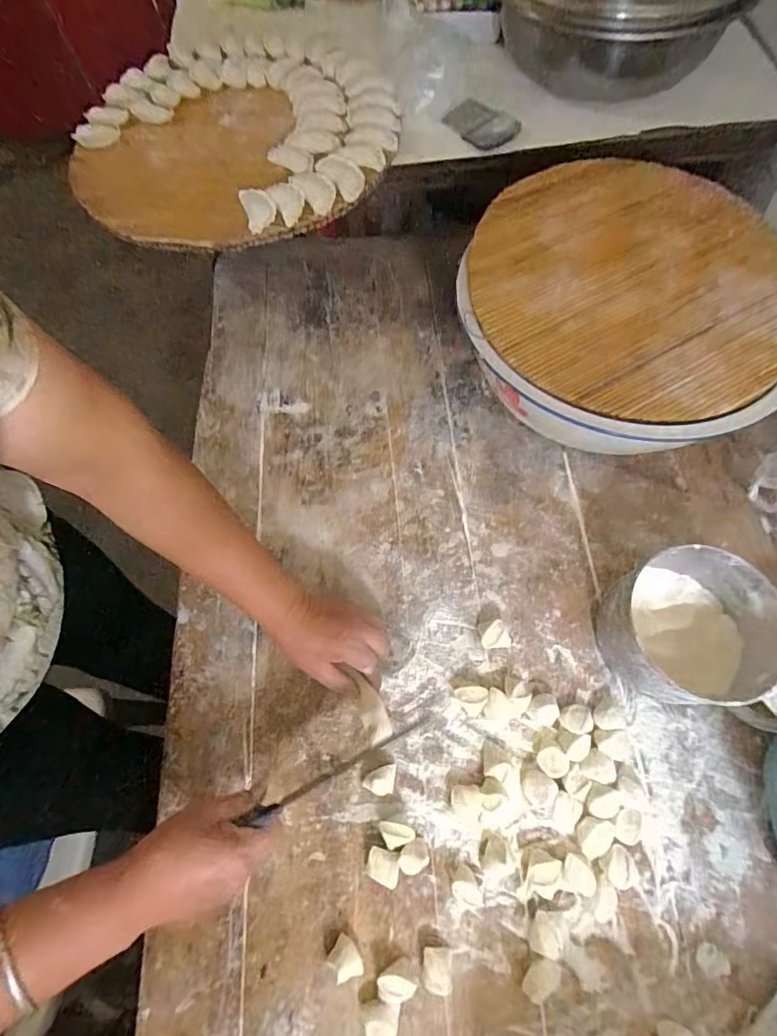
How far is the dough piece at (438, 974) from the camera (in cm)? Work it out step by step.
Edge pixels: (437, 946), (437, 996)
Real size ≈ 4.3 cm
Apparent size = 996 − 946 = 50 px
Focal length ≈ 490 px
Distance = focal length × real size / apparent size = 490 × 4.3 / 50 = 42.1 cm
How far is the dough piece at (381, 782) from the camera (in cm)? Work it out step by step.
Edge pixels: (362, 781), (395, 781)
Real size ≈ 3.3 cm
Apparent size = 395 − 362 = 33 px
Distance = focal length × real size / apparent size = 490 × 3.3 / 33 = 49.0 cm
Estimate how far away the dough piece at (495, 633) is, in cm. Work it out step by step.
Edge pixels: (496, 619), (496, 649)
Real size ≈ 3.3 cm
Apparent size = 649 − 619 = 30 px
Distance = focal length × real size / apparent size = 490 × 3.3 / 30 = 53.9 cm
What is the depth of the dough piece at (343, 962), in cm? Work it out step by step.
Edge pixels: (340, 933), (358, 978)
Real size ≈ 4.2 cm
Apparent size = √((358 − 340)² + (978 − 933)²) = 48 px
Distance = focal length × real size / apparent size = 490 × 4.2 / 48 = 42.9 cm
